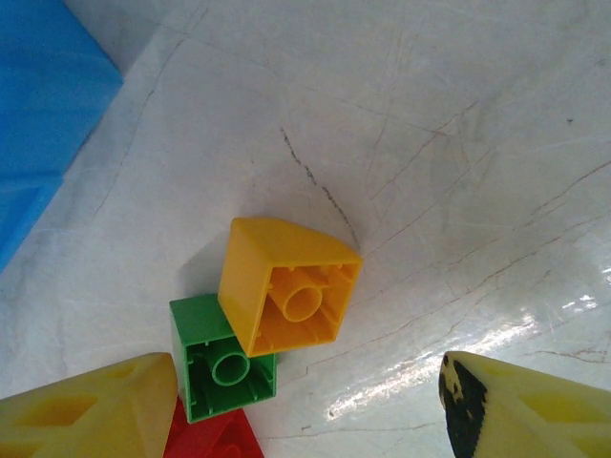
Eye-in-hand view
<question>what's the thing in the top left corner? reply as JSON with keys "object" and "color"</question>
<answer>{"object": "plastic container", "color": "blue"}</answer>
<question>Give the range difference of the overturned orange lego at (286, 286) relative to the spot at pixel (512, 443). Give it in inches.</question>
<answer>1.7 in</answer>
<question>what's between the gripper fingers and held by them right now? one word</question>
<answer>Nothing</answer>
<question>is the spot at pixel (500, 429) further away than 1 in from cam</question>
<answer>yep</answer>
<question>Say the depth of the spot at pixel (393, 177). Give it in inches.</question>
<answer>4.4 in</answer>
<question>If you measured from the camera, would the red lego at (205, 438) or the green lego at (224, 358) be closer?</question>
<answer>the green lego</answer>
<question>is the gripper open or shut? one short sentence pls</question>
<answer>The gripper is open.</answer>
